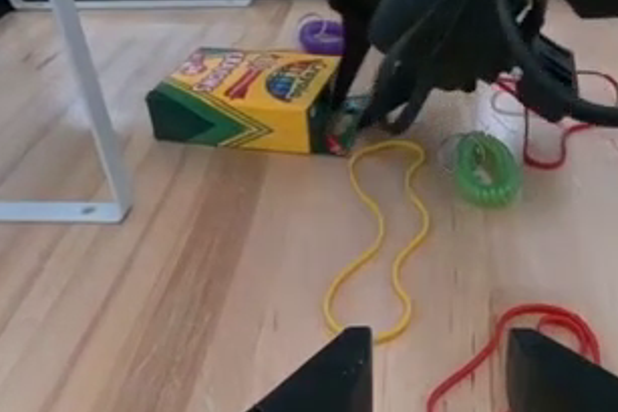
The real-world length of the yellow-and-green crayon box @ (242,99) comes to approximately 102 millimetres.
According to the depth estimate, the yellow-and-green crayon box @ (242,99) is 358 millimetres from the camera.
